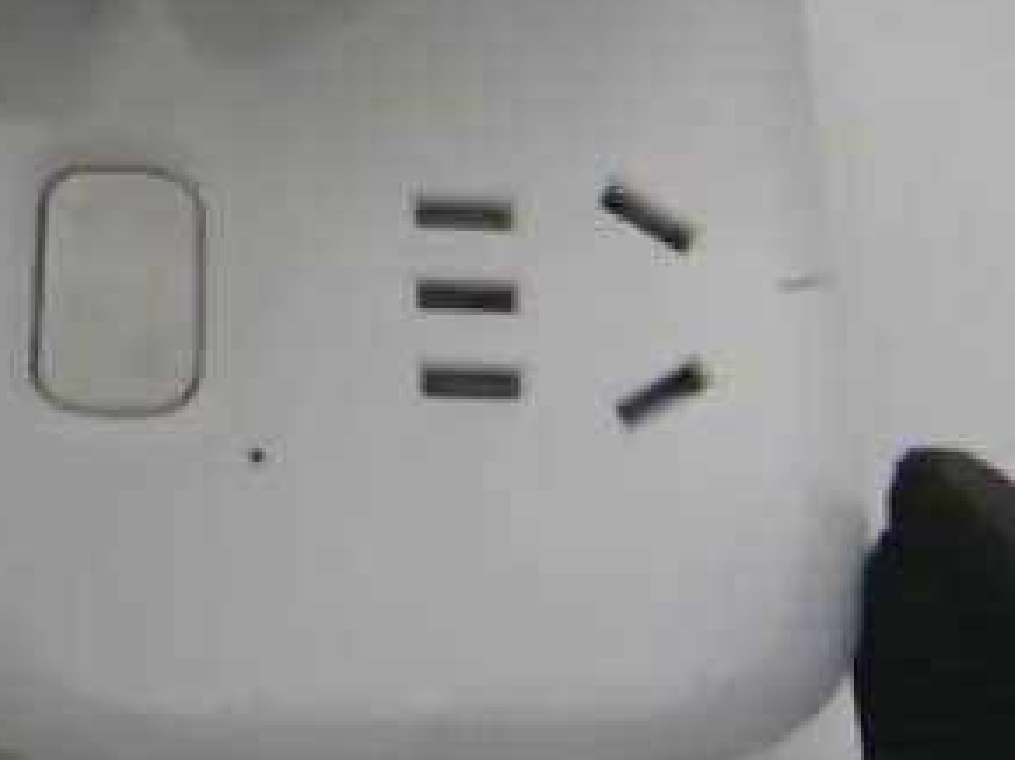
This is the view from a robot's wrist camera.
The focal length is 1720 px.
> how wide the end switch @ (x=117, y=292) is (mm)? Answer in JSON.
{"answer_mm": 11}
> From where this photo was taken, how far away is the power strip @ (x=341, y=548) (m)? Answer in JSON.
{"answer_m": 0.112}
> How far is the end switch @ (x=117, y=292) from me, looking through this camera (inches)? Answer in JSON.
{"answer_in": 4.6}
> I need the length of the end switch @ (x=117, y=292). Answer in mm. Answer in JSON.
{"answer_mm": 17}
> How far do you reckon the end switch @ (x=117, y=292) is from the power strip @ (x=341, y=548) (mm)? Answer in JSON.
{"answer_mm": 23}
